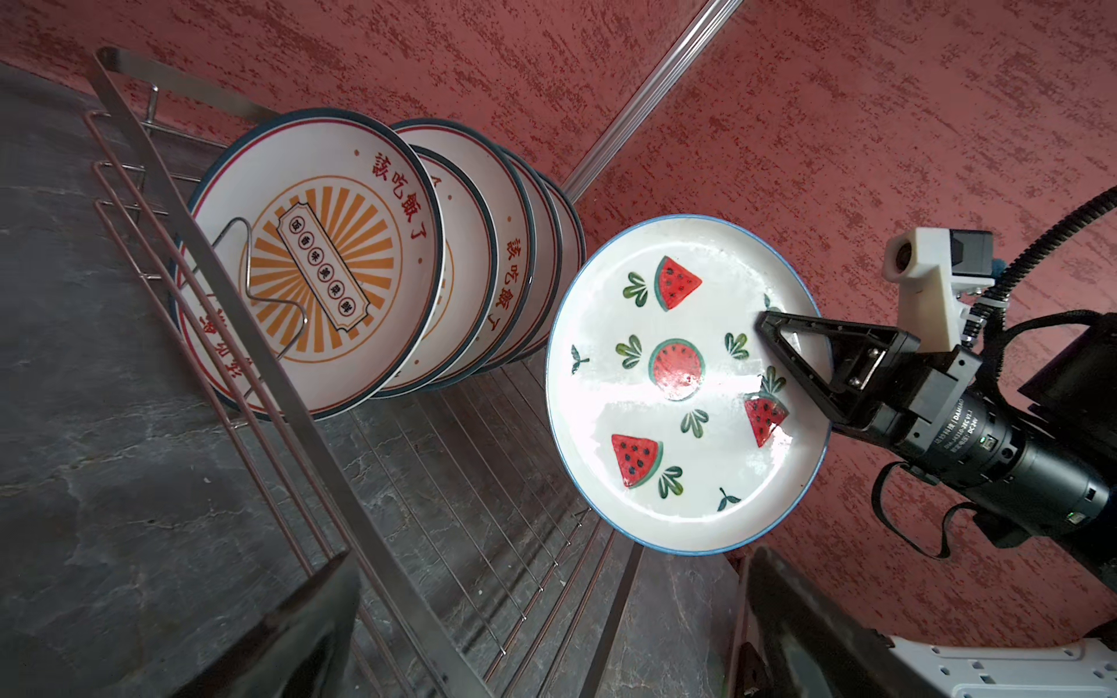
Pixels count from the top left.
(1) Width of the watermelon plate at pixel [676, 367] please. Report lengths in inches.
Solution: 1.6 inches
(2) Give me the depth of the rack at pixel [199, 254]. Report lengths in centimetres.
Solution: Somewhere near 17.7 centimetres.
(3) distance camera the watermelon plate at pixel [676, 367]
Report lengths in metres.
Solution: It's 0.271 metres away.
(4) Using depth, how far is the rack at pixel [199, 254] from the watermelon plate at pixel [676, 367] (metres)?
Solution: They're about 0.267 metres apart.
